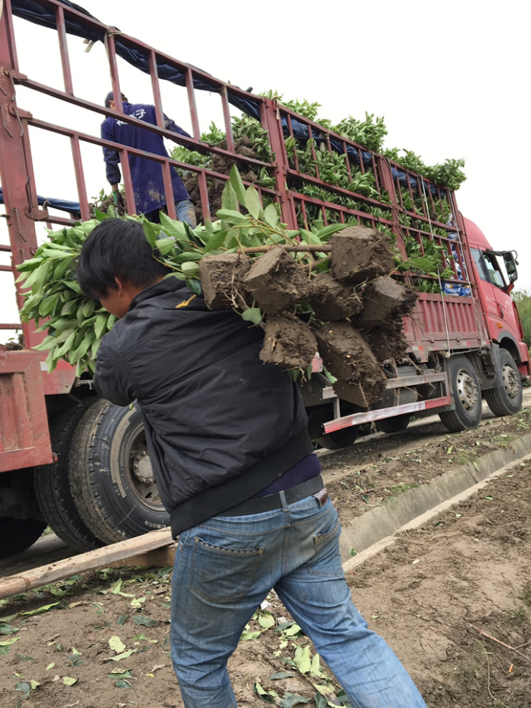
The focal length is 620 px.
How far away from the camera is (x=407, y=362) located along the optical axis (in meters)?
2.54

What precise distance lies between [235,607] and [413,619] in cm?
201

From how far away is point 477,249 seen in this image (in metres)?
10.8

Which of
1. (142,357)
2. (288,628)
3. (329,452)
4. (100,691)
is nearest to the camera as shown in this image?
(142,357)

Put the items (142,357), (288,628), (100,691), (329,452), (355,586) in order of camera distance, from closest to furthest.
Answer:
1. (142,357)
2. (100,691)
3. (288,628)
4. (355,586)
5. (329,452)

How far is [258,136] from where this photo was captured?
6.71 metres

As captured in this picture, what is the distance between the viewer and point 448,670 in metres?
3.08

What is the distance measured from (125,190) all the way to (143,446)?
1.99m

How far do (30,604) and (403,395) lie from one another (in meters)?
5.74

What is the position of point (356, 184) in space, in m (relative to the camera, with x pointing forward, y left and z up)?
(7.71, -1.12, 2.08)

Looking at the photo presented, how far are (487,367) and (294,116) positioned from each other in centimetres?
558

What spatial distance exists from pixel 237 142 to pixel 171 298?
5149mm

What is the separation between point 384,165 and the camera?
850cm

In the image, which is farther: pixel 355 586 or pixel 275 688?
pixel 355 586

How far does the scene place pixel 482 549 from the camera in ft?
14.5

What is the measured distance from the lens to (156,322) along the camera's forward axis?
5.90 feet

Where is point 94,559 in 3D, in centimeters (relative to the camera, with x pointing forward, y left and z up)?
(371, 102, -123)

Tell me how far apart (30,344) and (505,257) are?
9459mm

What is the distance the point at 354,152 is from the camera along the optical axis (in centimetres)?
806

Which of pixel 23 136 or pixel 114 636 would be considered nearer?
pixel 114 636

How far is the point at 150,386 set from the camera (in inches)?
70.6

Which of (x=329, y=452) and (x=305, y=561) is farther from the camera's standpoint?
(x=329, y=452)

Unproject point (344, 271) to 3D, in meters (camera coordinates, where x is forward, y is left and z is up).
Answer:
(1.86, -0.23, 0.24)
